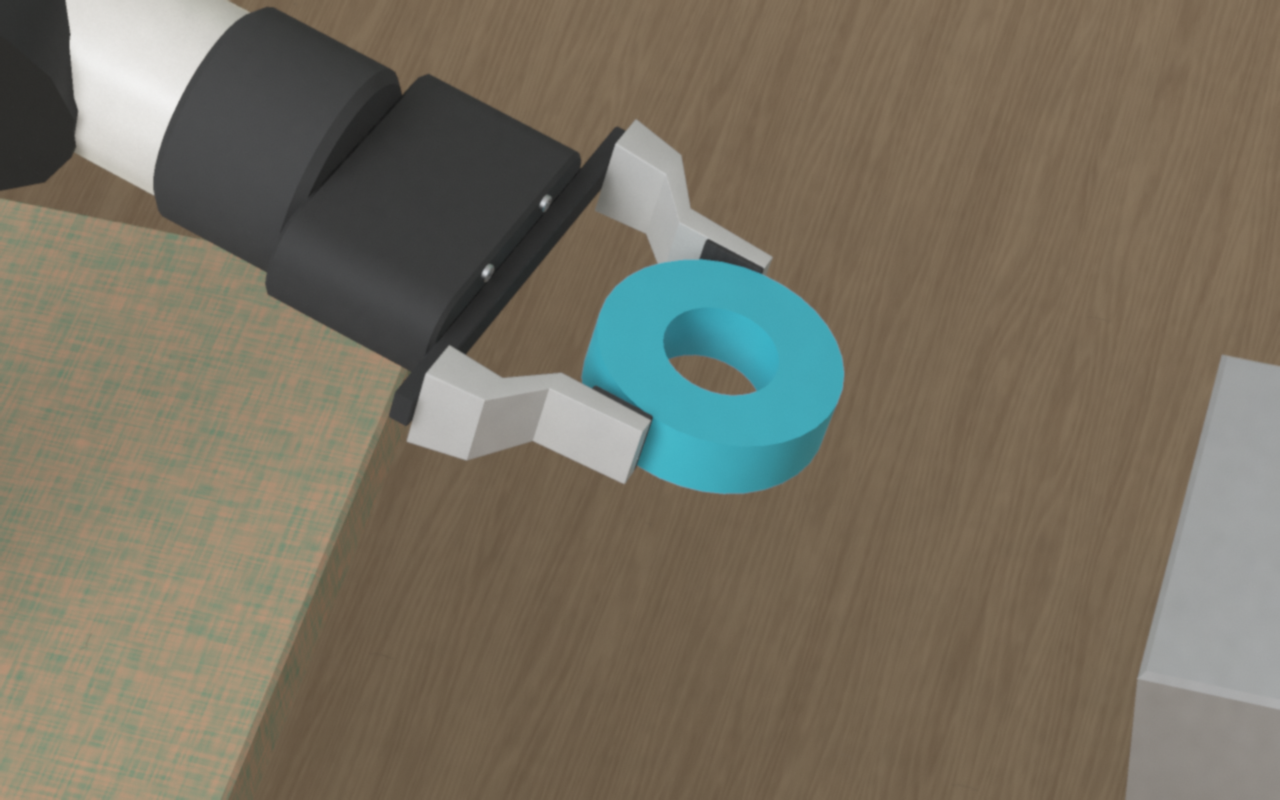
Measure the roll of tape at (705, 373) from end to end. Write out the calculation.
Actual size ~ 6.7 cm
Edge pixels: (593, 332), (829, 420)
Size in the image = sqrt((829 - 593)**2 + (420 - 332)**2) = 252 px
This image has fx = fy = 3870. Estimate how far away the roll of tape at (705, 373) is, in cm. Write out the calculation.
Depth = focal length * actual size / size in the image = 3870 * 6.7 / 252 = 102.9 cm
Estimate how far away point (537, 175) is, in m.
1.06
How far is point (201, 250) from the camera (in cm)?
155.3
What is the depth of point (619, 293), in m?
1.04
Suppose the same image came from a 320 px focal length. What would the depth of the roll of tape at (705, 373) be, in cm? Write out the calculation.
Depth = focal length * actual size / size in the image = 320 * 6.7 / 252 = 8.5 cm
